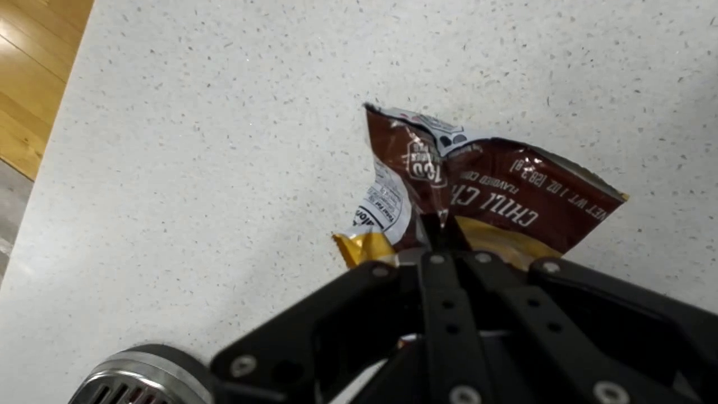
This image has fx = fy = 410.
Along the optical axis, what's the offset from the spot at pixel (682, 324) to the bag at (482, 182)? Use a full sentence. The depth of the bag at (482, 182) exceeds that of the spot at pixel (682, 324) by 6.6 centimetres.
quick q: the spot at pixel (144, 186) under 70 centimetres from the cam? yes
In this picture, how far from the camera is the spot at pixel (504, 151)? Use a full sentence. From where the picture was taken, the spot at pixel (504, 151) is about 15.6 centimetres away.
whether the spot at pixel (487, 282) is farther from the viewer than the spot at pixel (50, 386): no
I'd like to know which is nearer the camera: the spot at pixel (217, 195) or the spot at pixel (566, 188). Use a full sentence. Between the spot at pixel (217, 195) and the spot at pixel (566, 188), the one more in the foreground is the spot at pixel (566, 188).
